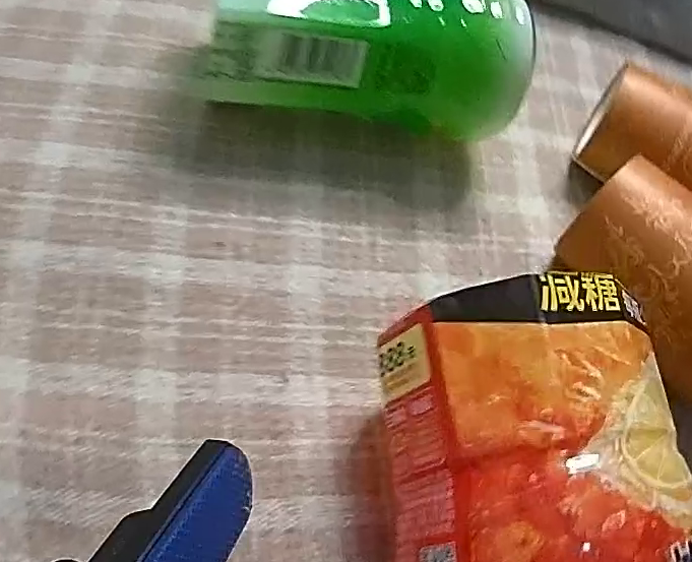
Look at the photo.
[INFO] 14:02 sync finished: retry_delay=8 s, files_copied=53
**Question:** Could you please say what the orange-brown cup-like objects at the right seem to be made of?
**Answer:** They seem to be made of paper or thin card.

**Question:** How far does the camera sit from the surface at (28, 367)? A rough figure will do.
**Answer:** 177 mm

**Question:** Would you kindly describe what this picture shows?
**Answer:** A shiny green container with a barcode lies on its side on a checked cloth, near a red and orange carton with a lemon slice pictured on it, two orange-brown cup-like objects, and a blue and black object at the bottom edge.

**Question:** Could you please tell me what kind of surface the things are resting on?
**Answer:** They are resting on a beige and white checked cloth.

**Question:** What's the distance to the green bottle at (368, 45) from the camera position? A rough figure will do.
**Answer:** 200 mm

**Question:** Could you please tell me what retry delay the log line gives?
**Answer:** 8 s

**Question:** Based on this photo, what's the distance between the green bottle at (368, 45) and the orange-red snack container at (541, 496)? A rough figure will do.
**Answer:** 151 mm

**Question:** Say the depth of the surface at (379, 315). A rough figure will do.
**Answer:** 218 mm

